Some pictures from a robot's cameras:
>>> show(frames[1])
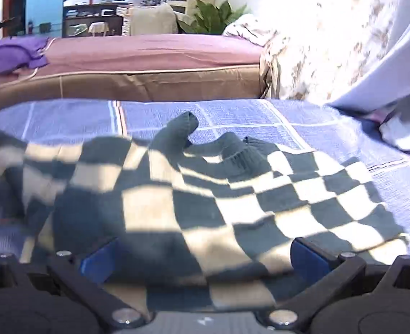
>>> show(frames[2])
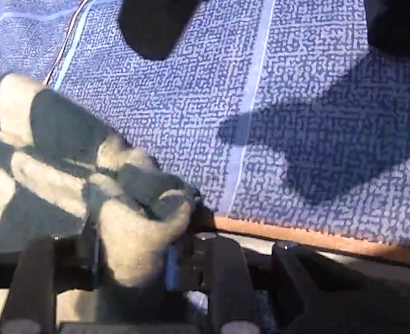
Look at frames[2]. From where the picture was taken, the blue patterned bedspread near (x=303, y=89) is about 5 inches away.
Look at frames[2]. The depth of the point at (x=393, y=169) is 4 inches.
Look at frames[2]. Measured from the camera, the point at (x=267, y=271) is 4 inches away.
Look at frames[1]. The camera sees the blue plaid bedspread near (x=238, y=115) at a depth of 20 inches.
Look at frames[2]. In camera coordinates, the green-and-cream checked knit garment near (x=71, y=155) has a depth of 7 inches.
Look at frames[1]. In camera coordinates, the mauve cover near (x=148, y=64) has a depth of 33 inches.
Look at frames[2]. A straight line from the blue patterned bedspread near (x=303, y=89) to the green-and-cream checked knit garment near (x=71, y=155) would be 4 inches long.
